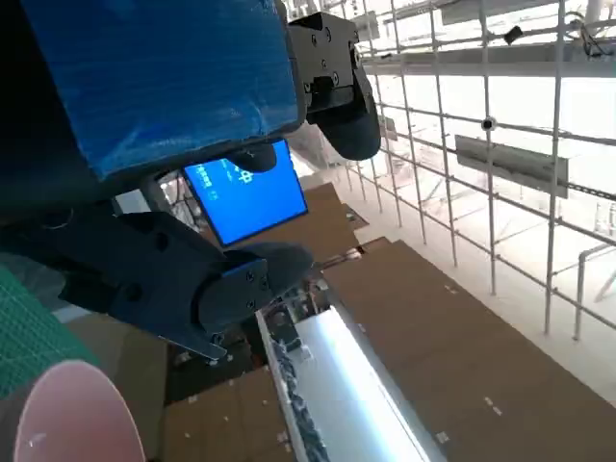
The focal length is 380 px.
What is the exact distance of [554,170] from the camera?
2.77m

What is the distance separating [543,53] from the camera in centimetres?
248.8

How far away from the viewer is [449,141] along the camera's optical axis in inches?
149.85

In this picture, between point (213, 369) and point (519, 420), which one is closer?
point (519, 420)

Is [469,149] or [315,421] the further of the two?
[469,149]

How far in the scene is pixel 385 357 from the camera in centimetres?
260.7

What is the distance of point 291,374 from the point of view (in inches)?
109.84

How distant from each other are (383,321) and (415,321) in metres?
0.23

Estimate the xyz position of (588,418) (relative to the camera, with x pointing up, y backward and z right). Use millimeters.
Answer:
(-997, -2018, 1520)

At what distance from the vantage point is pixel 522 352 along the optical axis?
7.931 ft

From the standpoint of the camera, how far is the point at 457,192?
3.95 m

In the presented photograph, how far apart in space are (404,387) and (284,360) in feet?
3.06

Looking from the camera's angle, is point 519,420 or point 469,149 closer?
point 519,420

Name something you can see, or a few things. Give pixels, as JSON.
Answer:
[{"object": "bowl", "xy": [67, 409]}]

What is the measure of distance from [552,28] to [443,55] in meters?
1.07

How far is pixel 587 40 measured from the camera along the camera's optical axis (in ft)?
7.07

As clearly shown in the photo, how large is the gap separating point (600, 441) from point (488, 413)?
20.21 inches

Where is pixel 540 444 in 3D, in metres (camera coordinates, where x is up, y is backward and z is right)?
(-1.104, -1.957, 1.224)
